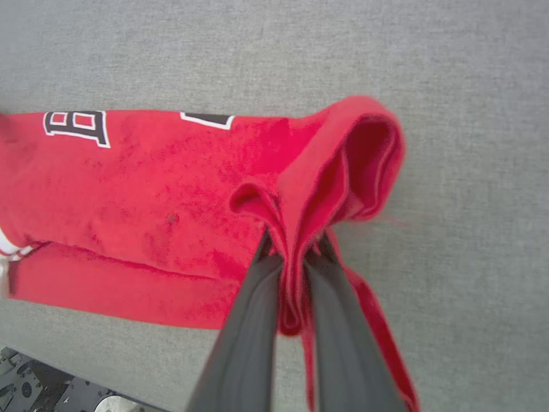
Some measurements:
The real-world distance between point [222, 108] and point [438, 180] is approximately 0.135 meters.
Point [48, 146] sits 0.212 meters from the camera.
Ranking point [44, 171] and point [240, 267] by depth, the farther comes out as point [44, 171].
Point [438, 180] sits 0.143 meters from the camera.
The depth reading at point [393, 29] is 0.158 meters.
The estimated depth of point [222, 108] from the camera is 0.180 meters.
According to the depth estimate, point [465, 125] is 0.142 meters from the camera.
